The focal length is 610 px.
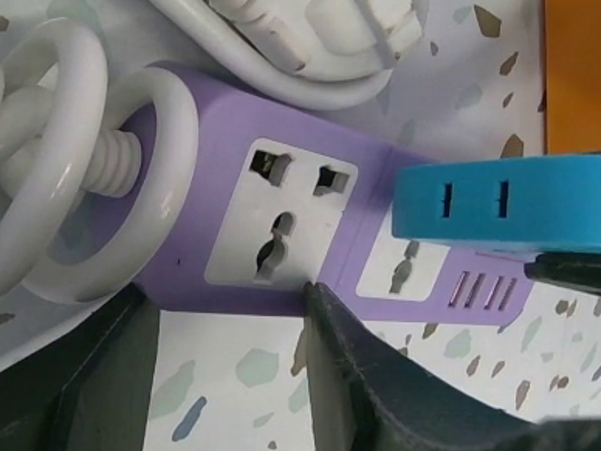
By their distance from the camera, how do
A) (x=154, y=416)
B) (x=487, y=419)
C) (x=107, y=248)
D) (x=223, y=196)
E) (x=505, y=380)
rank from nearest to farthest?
(x=487, y=419), (x=107, y=248), (x=223, y=196), (x=154, y=416), (x=505, y=380)

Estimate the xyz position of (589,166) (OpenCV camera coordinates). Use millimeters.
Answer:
(51, -11, 110)

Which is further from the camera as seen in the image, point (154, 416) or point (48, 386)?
point (154, 416)

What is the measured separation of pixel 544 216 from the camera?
0.11m

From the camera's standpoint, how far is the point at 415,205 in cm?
13.1

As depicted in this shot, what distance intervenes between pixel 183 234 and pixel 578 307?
0.28 metres

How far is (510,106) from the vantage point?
228 millimetres

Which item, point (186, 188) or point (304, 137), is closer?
point (186, 188)

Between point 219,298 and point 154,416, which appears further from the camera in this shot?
point 154,416

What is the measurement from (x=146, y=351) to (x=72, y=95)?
0.203 ft

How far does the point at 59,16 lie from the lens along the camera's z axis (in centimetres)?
11.8

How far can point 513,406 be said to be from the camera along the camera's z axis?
0.34 metres

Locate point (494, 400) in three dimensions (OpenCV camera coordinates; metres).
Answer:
(0.099, 0.089, 0.320)

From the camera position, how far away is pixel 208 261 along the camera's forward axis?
0.414ft

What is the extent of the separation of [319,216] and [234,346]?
0.07 m

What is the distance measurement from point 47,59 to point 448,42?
135 millimetres

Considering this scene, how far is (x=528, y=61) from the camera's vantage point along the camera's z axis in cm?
22.3

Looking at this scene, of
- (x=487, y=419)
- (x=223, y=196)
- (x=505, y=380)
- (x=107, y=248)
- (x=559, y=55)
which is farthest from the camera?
(x=505, y=380)

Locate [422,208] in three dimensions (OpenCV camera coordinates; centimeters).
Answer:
(2.6, -0.4, 13.0)

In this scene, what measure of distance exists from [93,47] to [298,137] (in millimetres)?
50

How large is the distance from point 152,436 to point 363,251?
0.282 ft

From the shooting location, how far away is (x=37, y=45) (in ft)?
0.31

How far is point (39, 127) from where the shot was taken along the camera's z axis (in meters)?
0.09
